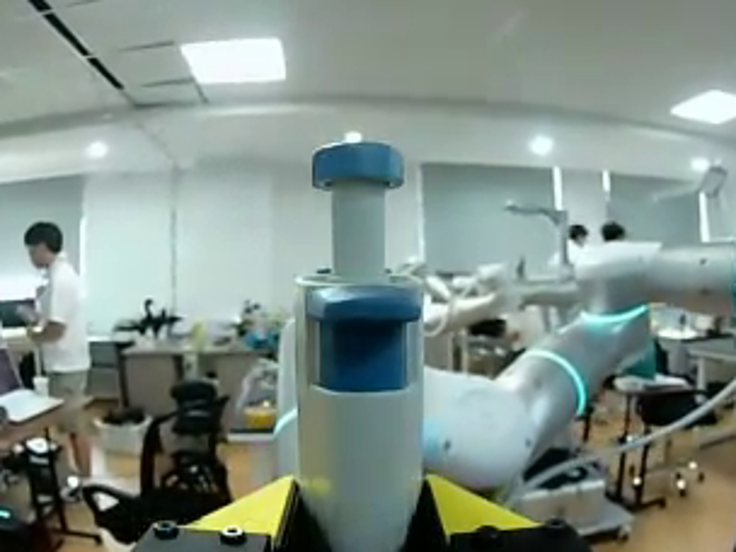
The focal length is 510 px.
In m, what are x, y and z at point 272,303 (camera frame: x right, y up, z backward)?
(-0.963, -0.281, -5.134)

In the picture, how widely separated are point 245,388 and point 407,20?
6.859 feet

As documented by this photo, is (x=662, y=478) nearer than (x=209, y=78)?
Yes

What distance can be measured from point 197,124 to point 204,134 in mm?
257

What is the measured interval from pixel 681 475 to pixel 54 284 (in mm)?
3769

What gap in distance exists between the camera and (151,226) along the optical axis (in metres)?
5.06

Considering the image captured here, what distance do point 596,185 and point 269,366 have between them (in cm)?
473.7

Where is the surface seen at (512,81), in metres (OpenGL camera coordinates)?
(1.041, 1.407, -3.426)

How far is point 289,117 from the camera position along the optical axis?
3883 millimetres

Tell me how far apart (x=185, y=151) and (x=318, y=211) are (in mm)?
1496

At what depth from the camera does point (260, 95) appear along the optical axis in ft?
11.83

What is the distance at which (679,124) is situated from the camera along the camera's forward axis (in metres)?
4.09

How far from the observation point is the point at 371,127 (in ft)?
13.79

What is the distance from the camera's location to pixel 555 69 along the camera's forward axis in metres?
3.17

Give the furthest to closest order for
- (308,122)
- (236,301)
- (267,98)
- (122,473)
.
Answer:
(236,301), (308,122), (267,98), (122,473)

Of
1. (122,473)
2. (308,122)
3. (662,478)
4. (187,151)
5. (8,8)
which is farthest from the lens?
(187,151)

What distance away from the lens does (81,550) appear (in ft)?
6.26

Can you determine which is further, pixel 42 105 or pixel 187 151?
pixel 187 151

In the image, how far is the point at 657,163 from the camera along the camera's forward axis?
16.894 ft

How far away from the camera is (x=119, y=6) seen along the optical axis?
6.785ft

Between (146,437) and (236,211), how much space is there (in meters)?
3.85

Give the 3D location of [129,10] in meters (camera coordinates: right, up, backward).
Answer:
(-1.188, 1.346, -2.140)

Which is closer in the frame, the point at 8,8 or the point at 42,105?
the point at 8,8
